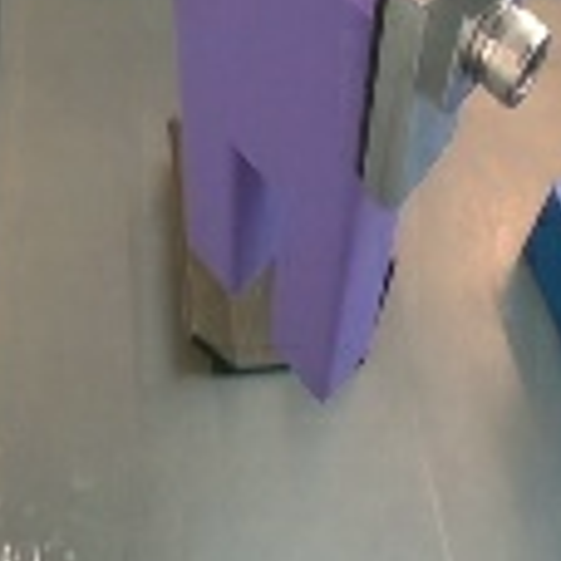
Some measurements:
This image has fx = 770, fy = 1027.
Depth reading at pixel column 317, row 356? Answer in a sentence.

It's about 186 mm away.

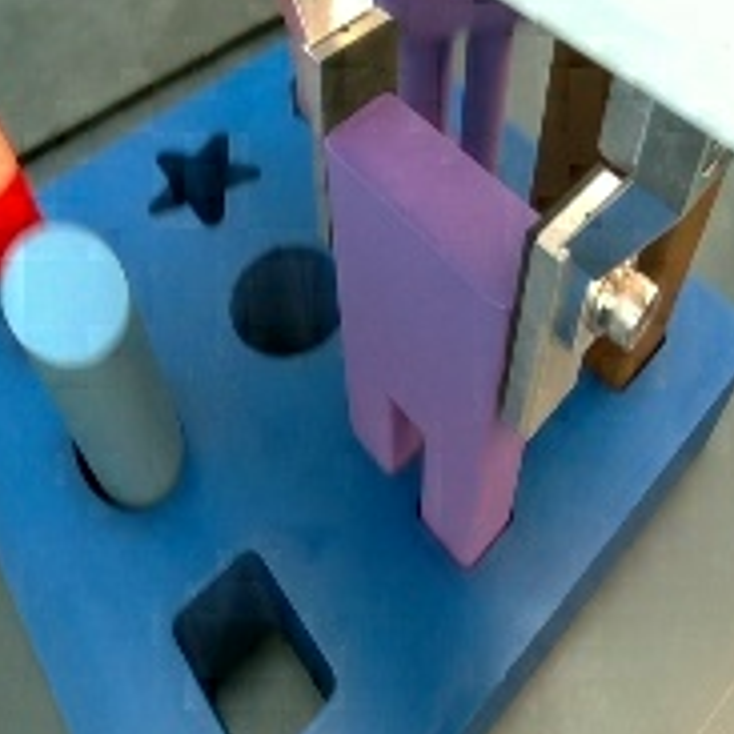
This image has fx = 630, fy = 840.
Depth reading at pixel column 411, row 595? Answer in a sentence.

It's about 176 mm away.

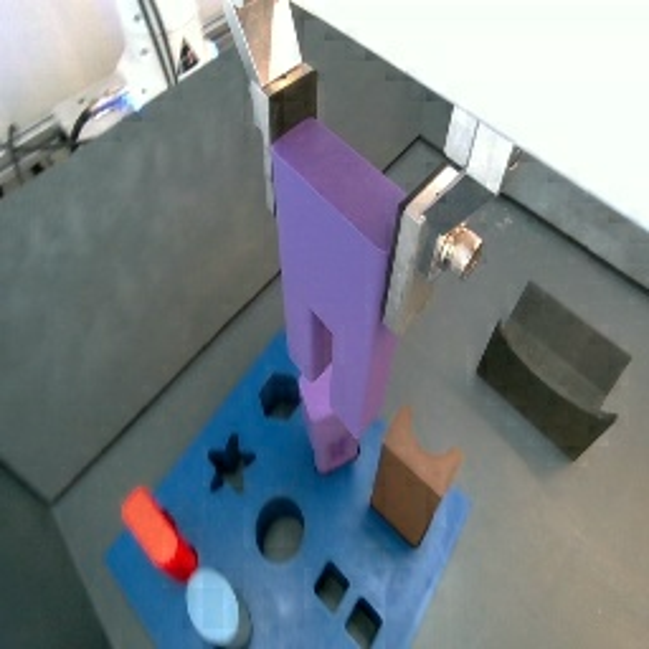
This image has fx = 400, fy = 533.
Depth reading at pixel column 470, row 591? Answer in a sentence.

It's about 364 mm away.

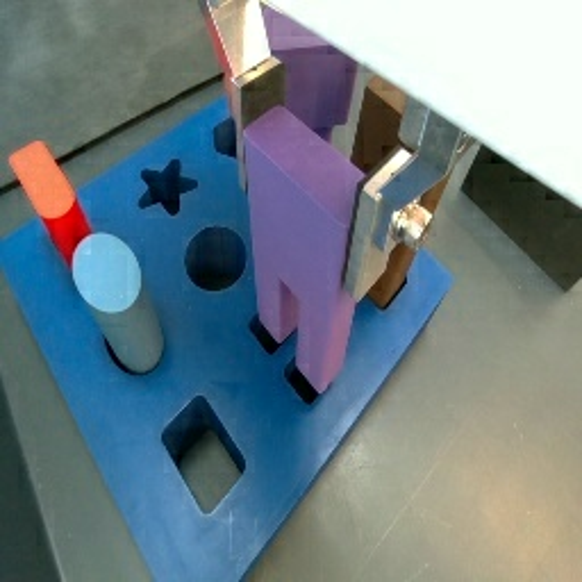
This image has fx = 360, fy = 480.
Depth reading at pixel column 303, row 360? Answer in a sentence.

It's about 201 mm away.

